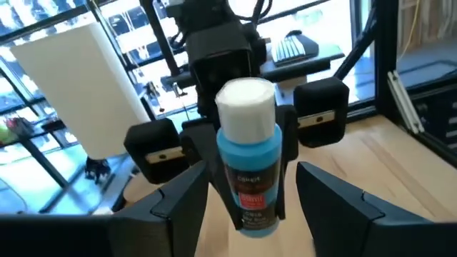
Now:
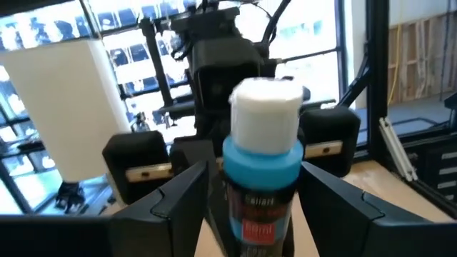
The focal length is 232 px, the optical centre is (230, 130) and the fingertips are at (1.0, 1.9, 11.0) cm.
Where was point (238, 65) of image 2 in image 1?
[228, 54]
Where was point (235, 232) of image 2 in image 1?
[235, 200]
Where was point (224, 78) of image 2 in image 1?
[217, 66]
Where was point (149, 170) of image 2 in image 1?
[165, 153]
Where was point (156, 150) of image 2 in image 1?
[168, 135]
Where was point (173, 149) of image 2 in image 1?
[182, 134]
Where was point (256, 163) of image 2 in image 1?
[242, 151]
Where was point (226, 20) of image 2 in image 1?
[217, 2]
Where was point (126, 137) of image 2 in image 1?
[142, 128]
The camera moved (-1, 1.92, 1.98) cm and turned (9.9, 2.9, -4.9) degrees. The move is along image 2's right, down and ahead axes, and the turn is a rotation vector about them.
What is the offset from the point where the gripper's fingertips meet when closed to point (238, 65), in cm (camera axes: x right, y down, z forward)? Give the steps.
In image 1: (228, 54)
Lens distortion: small
With the camera's turn undone = (228, 54) rotated by (-9.9, -2.9, 4.9) degrees = (221, 96)
Disparity in y = 96 - 65 = 31 px
Pixels from centre = 96 - 130 = -34 px
Depth = (focal length * move down - pixels from centre * move ahead) / disparity = (232 * 1.92 - (-34) * 1.98) / 31 = (445.44 - (-67.32)) / 31 = 512.76 / 31 = 16.5 cm
Right of the camera = (x - centre x) * depth / focal length = (238 - 230) * 16.5 / 232 = 0.6 cm
Down from the camera = (y - centre y) * depth / focal length = (65 - 130) * 16.5 / 232 = -4.6 cm
From the fingertips = (right, down, depth) - fingertips = (0.6, -4.6, 16.5) - (1.0, 1.9, 11.0) = (-0.4, -6.5, 5.5) cm
Between the fingers? no
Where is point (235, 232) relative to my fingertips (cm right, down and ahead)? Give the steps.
In image 1: (235, 200)
Lens distortion: small
With the camera's turn undone = (235, 200) rotated by (-9.9, -2.9, 4.9) degrees = (215, 246)
Disparity in x = 215 - 235 = -20 px
Pixels from centre = 215 - 230 = -15 px
Depth = (focal length * move right - pixels from centre * move ahead) / disparity = (232 * (-1) - (-15) * 1.98) / (-20) = (-232 - (-29.7)) / (-20) = -202.3 / (-20) = 10.1 cm
Right of the camera = (x - centre x) * depth / focal length = (235 - 230) * 10.1 / 232 = 0.2 cm
Down from the camera = (y - centre y) * depth / focal length = (232 - 130) * 10.1 / 232 = 4.4 cm
From the fingertips = (right, down, depth) - fingertips = (0.2, 4.4, 10.1) - (1.0, 1.9, 11.0) = (-0.8, 2.5, -0.9) cm
Between the fingers? no
